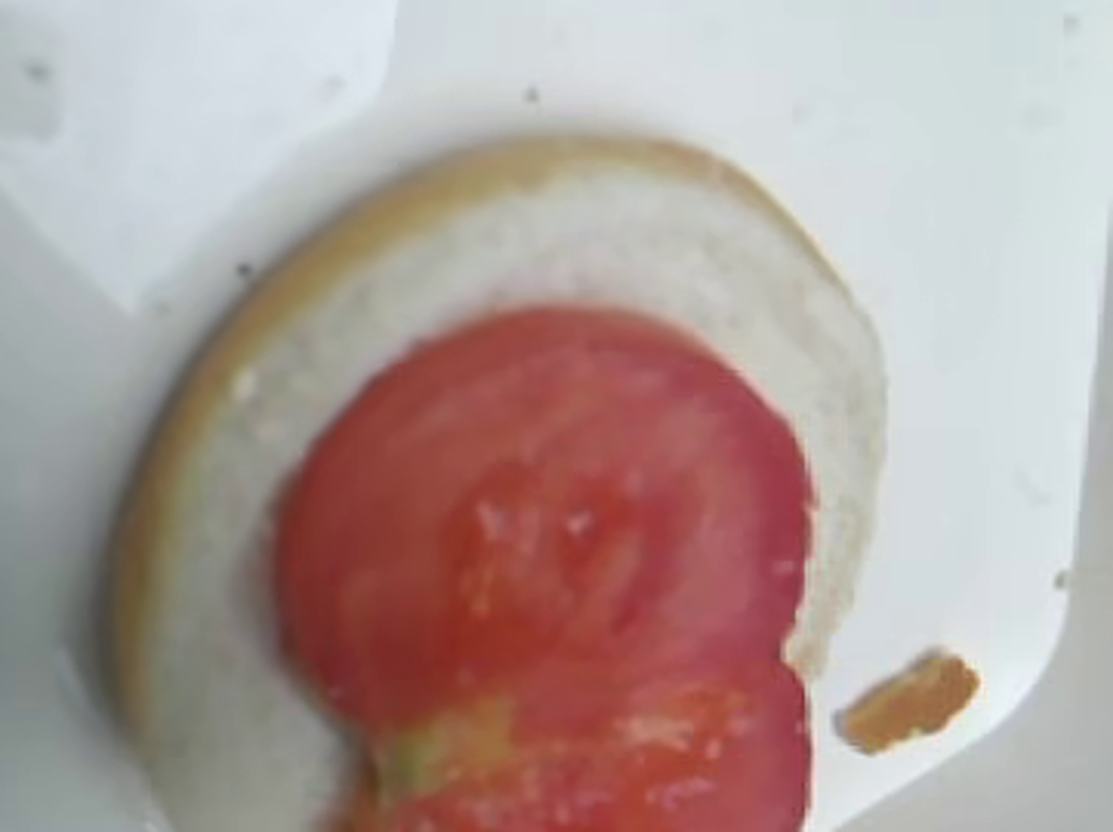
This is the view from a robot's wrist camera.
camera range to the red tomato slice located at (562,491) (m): 0.144
